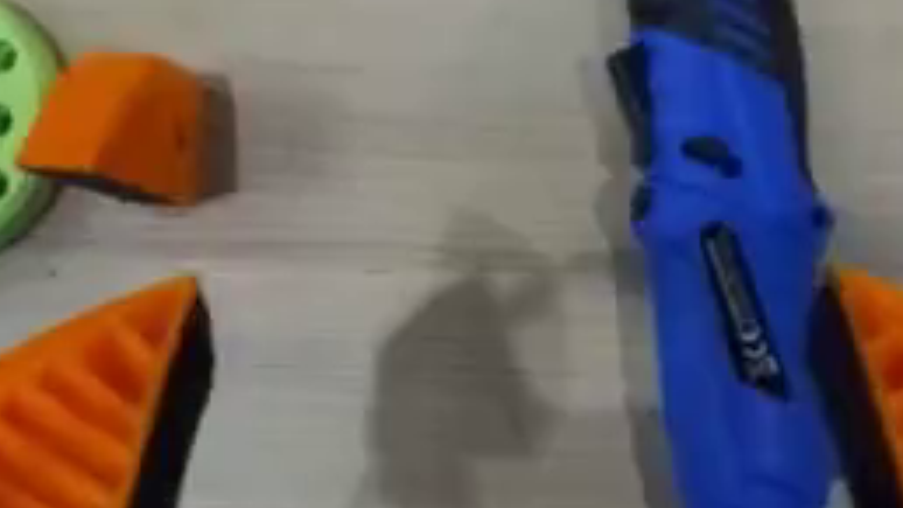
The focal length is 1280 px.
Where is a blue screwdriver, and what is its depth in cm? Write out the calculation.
Pixel: (705, 75)
Edges: (646, 266), (826, 238)
Span in pixels = √((826 - 646)² + (266 - 238)²) = 182 px
Actual span ≈ 5.0 cm
Depth = focal length × actual span / span in pixels = 1280 × 5.0 / 182 = 35.2 cm
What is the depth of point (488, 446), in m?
0.386
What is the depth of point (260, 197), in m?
0.394
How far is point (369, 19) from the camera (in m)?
0.397
